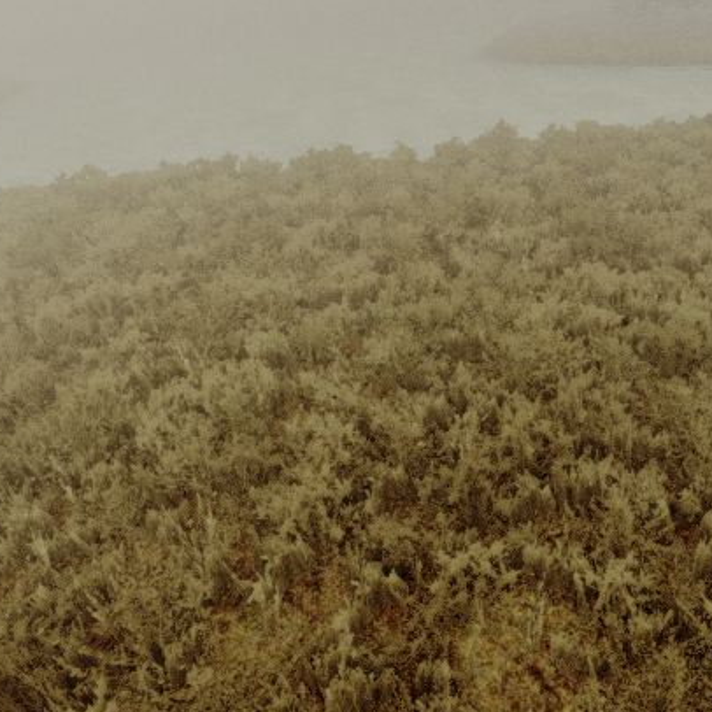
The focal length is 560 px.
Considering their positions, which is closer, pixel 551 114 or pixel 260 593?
pixel 260 593

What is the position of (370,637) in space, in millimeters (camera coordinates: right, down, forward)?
(122, 1691, 3746)

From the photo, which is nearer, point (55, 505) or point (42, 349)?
point (55, 505)

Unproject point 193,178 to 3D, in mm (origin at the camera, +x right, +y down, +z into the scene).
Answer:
(-3352, -3793, 11829)

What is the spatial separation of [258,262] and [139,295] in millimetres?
1459

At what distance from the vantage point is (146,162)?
52.9 ft

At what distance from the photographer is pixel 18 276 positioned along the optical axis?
818 cm

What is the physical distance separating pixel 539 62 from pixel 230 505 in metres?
28.7

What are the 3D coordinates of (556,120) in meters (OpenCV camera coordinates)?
(6.28, -7.39, 16.10)

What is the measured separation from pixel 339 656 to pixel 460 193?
6.98 meters

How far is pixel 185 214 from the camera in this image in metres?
9.45

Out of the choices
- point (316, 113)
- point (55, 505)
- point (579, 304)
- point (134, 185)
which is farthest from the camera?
point (316, 113)

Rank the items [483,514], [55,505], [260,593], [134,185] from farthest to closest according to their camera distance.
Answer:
[134,185]
[55,505]
[483,514]
[260,593]

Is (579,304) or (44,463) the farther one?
(579,304)

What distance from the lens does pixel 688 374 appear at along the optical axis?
16.4ft

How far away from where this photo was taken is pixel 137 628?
3677 mm

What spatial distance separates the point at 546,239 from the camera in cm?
744

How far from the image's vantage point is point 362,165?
36.2ft

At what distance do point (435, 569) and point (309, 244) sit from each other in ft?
16.0

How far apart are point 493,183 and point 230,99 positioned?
1913 cm

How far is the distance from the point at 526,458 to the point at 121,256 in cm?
644

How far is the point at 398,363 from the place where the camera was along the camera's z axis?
18.1 feet
